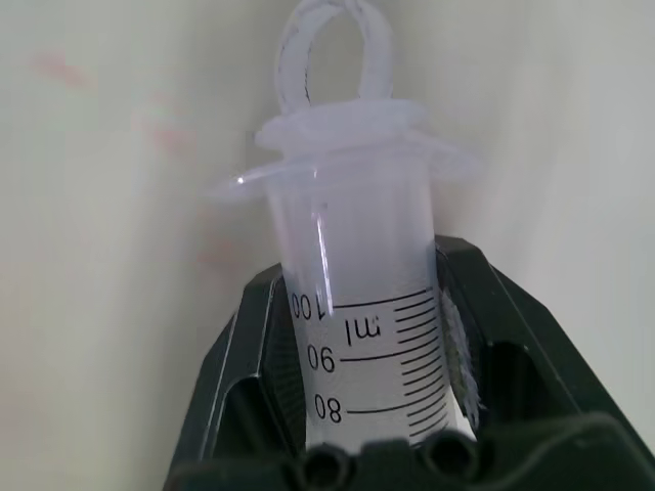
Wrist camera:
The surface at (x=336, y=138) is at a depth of 77 mm.
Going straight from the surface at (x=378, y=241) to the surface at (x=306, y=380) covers 32 mm.
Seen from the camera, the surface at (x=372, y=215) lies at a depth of 75 mm.
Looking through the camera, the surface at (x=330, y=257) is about 76 mm away.
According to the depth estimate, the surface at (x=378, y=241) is 76 mm from the camera.
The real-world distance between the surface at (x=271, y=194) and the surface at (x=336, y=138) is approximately 17 mm.
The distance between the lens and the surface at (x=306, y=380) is 83 mm.
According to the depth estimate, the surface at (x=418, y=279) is 79 mm from the camera.
